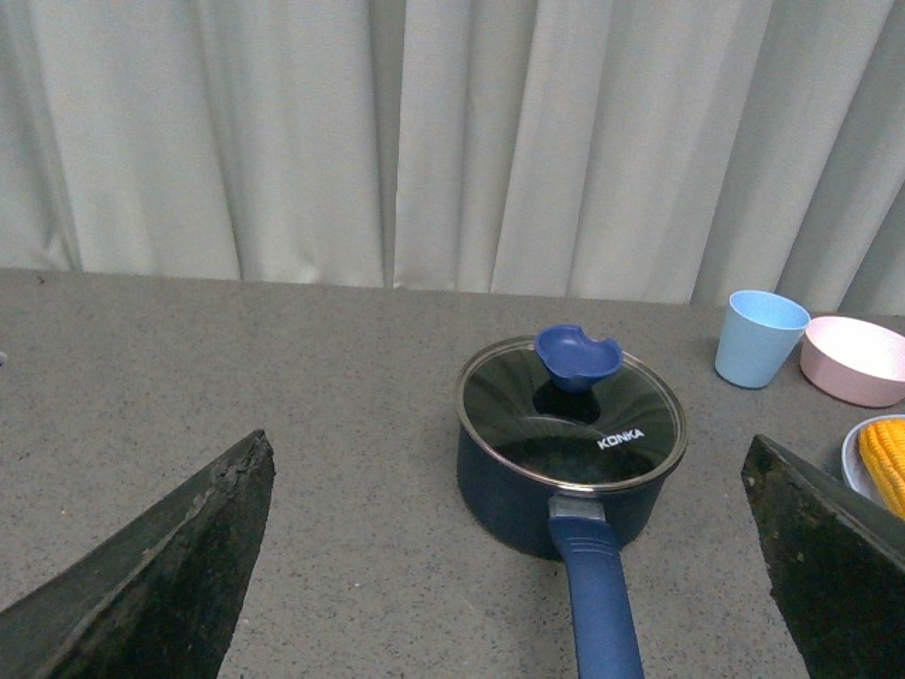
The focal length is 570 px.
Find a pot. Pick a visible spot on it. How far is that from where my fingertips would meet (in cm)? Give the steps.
Where the fingertips would meet: pixel (509, 451), depth: about 10.2 cm
Pot: pixel (566, 488), depth: about 35.0 cm
Ahead = object depth - fingertip depth = 35.0 - 10.2 = 24.8 cm
Right of the fingertips: about 6.1 cm
Down from the fingertips: about 6.8 cm
Distance = sqrt(ahead^2 + right^2 + down^2) = sqrt(24.8^2 + 6.1^2 + 6.8^2) = 26.4 cm
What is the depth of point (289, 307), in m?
0.679
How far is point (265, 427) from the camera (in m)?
0.503
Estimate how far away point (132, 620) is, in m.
0.063
